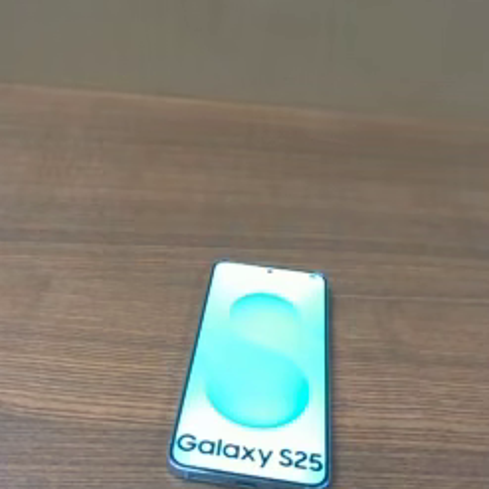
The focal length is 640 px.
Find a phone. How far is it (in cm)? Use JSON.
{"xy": [250, 442], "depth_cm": 28.1}
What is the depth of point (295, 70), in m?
0.602
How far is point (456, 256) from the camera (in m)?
0.431
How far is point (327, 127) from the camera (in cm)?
58.7
